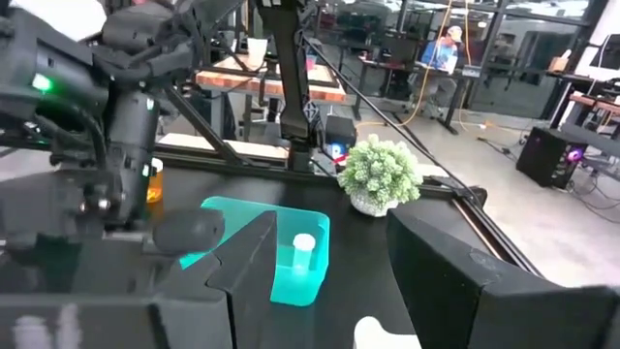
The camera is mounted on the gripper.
Operator question: how far should I jog the arm left/right and up/down to center on the white cap near [304, 241]?
Answer: left 0.6 inches and down 6.7 inches
From where this photo was taken, how far away is the white cap near [304, 241]?
Answer: 16.1 inches
